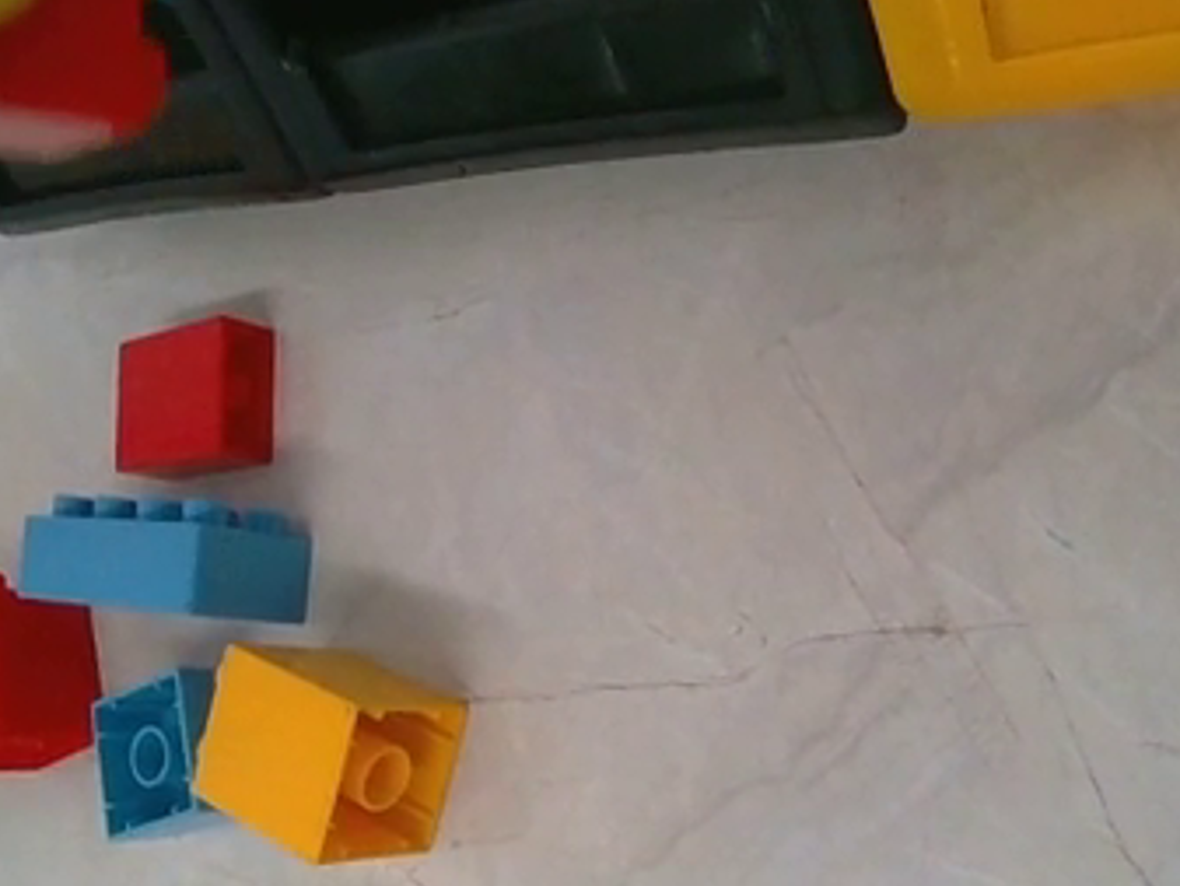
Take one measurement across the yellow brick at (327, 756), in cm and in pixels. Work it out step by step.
Physical span ~ 4.8 cm
Edges: (209, 727), (446, 786)
Span in the image = sqrt((446 - 209)**2 + (786 - 727)**2) = 244 px
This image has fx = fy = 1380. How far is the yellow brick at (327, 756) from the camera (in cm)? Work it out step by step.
Depth = focal length * physical span / span in the image = 1380 * 4.8 / 244 = 27.1 cm
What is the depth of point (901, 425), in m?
0.226
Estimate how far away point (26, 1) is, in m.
0.168
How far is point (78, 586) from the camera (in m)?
0.303
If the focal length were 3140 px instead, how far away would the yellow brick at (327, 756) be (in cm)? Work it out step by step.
Depth = focal length * physical span / span in the image = 3140 * 4.8 / 244 = 61.8 cm
